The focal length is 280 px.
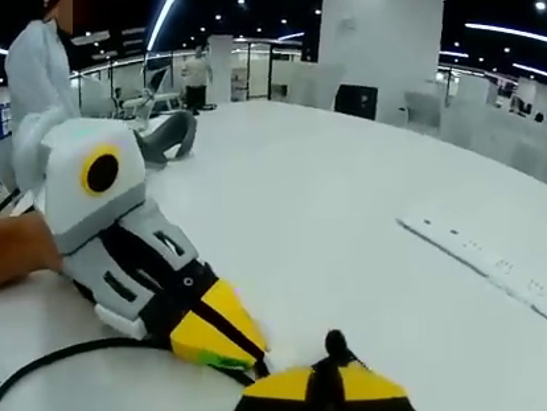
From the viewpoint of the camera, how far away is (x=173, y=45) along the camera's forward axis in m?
5.039

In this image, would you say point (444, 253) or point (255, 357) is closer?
point (255, 357)

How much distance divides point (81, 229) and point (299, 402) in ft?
0.467

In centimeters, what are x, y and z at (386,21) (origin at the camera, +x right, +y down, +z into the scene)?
(96.0, -178.1, 205.8)

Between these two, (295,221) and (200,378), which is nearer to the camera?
(200,378)

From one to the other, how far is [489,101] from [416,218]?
2.128 m

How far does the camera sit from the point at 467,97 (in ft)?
5.499

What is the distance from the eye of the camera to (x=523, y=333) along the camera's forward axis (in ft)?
0.431

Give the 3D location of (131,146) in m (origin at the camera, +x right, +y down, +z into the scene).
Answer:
(-0.086, -0.037, 0.150)

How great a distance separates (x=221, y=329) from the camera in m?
0.138

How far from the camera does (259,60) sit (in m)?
5.509

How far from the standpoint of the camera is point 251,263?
0.772 feet

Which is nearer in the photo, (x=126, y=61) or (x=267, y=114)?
(x=267, y=114)

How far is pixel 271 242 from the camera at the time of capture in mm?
263

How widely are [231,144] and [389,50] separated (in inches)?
94.78

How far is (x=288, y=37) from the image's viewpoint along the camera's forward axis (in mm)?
5281

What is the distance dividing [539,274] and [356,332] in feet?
0.751

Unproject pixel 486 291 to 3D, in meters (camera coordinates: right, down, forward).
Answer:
(0.184, 0.072, 0.181)

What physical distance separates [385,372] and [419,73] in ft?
10.224

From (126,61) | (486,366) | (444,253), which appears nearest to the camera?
(486,366)

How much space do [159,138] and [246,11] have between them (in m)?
5.278

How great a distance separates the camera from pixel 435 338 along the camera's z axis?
0.148m

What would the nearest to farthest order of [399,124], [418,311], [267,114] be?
[418,311] < [267,114] < [399,124]
